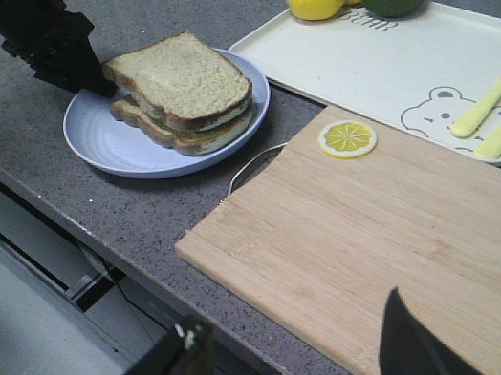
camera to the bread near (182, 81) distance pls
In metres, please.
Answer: 0.494
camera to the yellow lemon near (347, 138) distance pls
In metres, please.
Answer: 0.472
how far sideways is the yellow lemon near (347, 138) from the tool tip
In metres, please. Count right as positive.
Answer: 0.058
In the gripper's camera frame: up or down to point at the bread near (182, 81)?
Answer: up
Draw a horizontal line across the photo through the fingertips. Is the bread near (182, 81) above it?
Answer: yes
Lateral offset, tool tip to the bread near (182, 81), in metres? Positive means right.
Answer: -0.112
